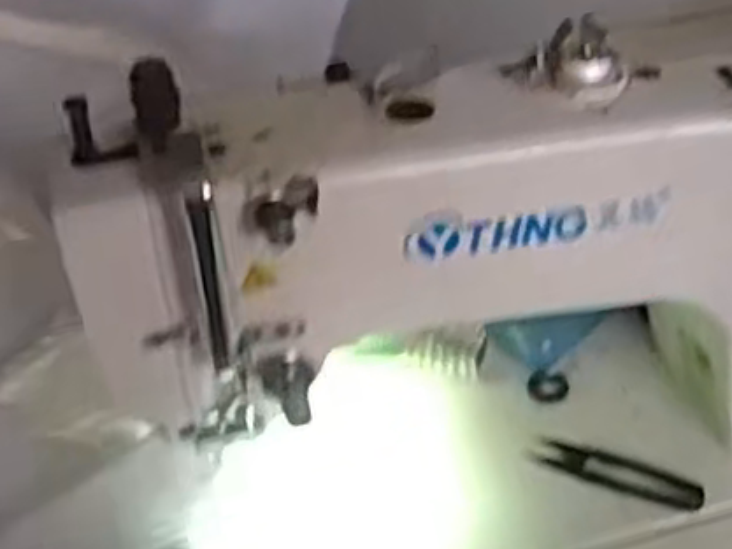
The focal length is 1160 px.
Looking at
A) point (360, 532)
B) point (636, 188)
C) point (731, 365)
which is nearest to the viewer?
point (636, 188)

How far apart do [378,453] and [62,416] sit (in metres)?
0.176

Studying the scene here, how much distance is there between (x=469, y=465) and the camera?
68.7 centimetres

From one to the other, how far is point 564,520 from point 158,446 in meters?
0.222

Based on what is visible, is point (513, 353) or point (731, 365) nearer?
point (731, 365)

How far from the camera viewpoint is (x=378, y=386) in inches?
27.88

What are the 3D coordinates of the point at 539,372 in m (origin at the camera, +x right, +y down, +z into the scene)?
(0.105, 0.059, 0.702)

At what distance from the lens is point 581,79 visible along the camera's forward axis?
523mm

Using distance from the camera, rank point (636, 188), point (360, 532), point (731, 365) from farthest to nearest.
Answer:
point (360, 532), point (731, 365), point (636, 188)

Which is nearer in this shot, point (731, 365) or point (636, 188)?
point (636, 188)

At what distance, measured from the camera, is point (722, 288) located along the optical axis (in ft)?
1.855

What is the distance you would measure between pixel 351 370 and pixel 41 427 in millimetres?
173

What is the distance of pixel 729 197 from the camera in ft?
1.739

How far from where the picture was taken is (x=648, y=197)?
1.703ft

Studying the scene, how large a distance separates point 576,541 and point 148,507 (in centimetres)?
22.8

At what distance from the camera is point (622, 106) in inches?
20.27

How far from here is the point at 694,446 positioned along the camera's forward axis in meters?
0.661

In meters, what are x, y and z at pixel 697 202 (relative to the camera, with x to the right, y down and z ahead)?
(0.160, -0.034, 0.547)

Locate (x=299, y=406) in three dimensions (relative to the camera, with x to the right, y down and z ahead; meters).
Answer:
(-0.028, 0.057, 0.524)

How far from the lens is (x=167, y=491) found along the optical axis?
59.0cm

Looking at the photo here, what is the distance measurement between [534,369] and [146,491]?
0.240 metres

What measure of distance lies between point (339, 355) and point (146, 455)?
16.2cm
